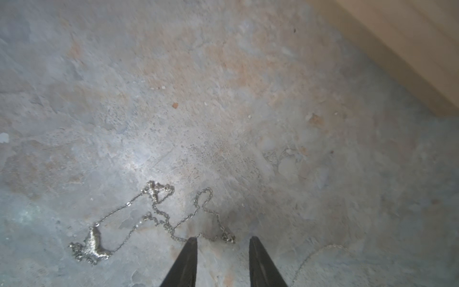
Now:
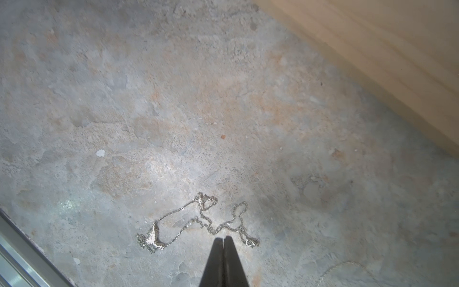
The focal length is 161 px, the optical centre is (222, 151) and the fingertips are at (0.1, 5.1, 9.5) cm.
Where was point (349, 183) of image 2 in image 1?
[329, 154]
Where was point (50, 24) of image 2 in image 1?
out of view
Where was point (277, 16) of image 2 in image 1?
out of view
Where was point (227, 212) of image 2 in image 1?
[187, 202]
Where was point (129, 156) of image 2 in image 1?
[47, 139]
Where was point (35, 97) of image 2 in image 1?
out of view
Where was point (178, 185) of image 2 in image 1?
[121, 174]
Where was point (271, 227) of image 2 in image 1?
[243, 215]
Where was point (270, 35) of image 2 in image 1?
out of view
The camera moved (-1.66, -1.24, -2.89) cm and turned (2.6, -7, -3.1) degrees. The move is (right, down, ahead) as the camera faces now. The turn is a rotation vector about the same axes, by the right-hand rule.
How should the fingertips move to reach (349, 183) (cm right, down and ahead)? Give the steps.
Same point in image 1: (329, 154)
Lens distortion: small, but non-square pixels can throw off triangulation
Estimated depth: about 12.4 cm
Right of the camera: about 9.8 cm
Down from the camera: about 2.3 cm
Offset = (right, down, depth) - fingertips = (9.8, 2.3, 12.4) - (0.1, 5.1, 9.5) = (9.7, -2.8, 2.9) cm
Between the fingers? no
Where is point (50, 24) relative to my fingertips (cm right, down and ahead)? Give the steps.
Same point in image 1: out of view, so can't triangulate
Estimated depth: about 15.7 cm
Right of the camera: about -16.7 cm
Down from the camera: about -11.7 cm
Offset = (right, down, depth) - fingertips = (-16.7, -11.7, 15.7) - (0.1, 5.1, 9.5) = (-16.8, -16.8, 6.2) cm
Between the fingers? no
